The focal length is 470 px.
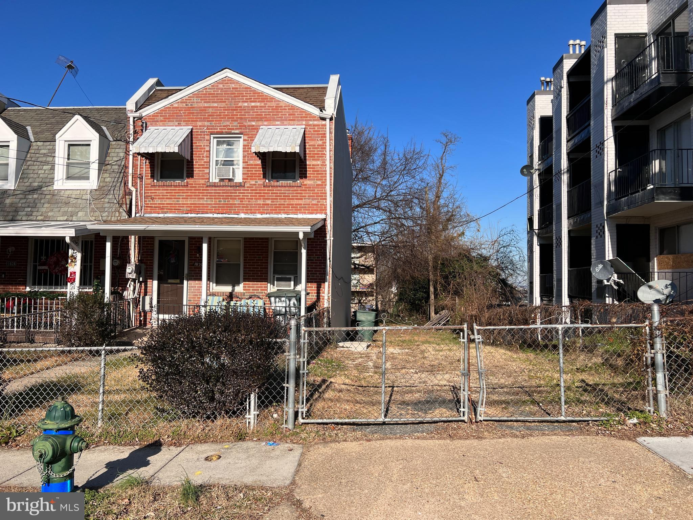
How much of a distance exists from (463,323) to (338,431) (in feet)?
38.7

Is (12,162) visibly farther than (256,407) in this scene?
Yes

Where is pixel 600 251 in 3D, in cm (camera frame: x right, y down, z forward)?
(857, -29, 1587)

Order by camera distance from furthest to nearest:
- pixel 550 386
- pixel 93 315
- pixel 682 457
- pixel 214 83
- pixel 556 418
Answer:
pixel 214 83 → pixel 93 315 → pixel 550 386 → pixel 556 418 → pixel 682 457

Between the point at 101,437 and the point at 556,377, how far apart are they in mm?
7316

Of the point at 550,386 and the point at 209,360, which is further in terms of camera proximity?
the point at 550,386

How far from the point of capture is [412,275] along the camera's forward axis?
2447 cm

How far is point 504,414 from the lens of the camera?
6121 millimetres

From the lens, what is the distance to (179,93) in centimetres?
1330

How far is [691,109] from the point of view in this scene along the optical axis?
12508 millimetres

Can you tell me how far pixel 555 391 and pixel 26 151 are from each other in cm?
1603

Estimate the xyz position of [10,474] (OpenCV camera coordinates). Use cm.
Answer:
(-326, 208, 457)

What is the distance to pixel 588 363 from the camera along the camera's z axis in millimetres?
9148

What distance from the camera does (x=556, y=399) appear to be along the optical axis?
682 cm

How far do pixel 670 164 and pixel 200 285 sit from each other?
44.2 ft

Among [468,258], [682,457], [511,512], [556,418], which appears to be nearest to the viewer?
[511,512]

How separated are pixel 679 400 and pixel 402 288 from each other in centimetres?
1940

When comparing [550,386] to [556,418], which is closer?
[556,418]

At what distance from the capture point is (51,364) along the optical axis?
916cm

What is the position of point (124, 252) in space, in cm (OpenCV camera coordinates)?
(-639, -23, 1353)

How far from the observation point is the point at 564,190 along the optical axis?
19.5m

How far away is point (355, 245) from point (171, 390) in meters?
22.2

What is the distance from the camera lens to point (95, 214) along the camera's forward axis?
13.6m
